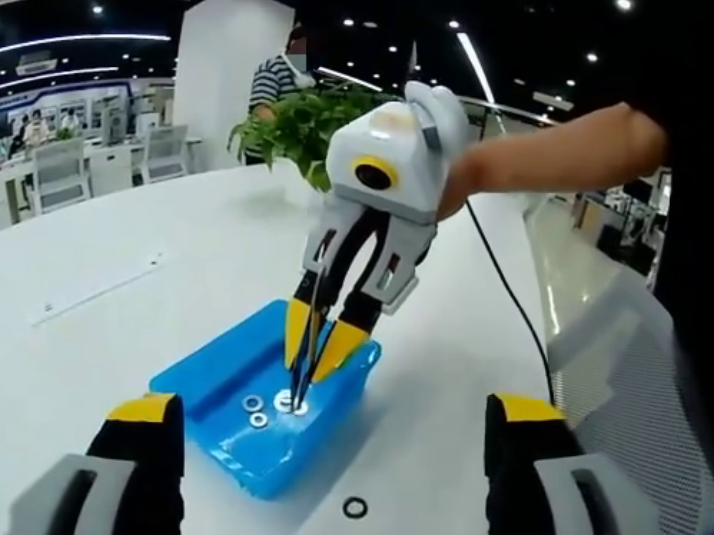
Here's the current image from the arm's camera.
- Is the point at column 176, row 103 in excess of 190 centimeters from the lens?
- Yes.
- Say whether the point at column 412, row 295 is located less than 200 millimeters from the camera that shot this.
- No.
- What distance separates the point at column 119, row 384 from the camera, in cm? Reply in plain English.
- From the viewpoint of this photo, the point at column 119, row 384 is 21.2 centimeters away.
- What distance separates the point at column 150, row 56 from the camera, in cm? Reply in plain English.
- Measured from the camera, the point at column 150, row 56 is 333.1 centimeters away.
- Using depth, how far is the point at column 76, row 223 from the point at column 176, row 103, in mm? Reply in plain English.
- The estimated distance from the point at column 176, row 103 to the point at column 76, row 223 is 3094 millimeters.
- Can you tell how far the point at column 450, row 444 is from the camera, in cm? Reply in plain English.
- The depth of the point at column 450, row 444 is 23.2 centimeters.
